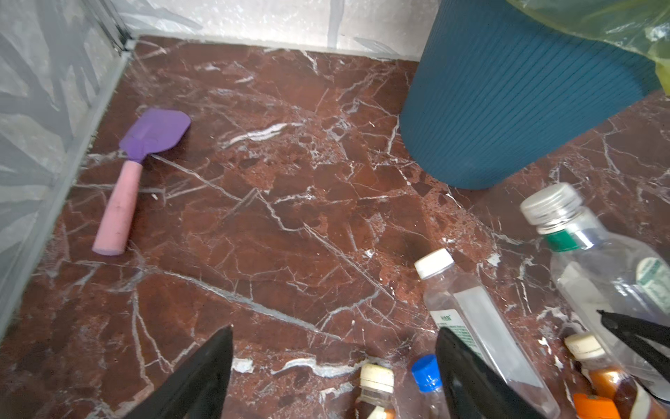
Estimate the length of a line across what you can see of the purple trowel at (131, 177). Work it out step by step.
Real size ≈ 19.6 cm
Edge pixels: (93, 251), (167, 110)
Apparent size = √((167 − 93)² + (251 − 110)²) = 159 px
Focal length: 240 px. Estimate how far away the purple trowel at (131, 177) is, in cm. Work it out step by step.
Distance = focal length × real size / apparent size = 240 × 19.6 / 159 = 29.6 cm
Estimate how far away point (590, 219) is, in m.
0.201
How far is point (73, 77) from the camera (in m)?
0.366
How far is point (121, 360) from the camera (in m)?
0.231
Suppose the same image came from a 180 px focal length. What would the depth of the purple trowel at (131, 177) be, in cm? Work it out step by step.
Distance = focal length × real size / apparent size = 180 × 19.6 / 159 = 22.2 cm
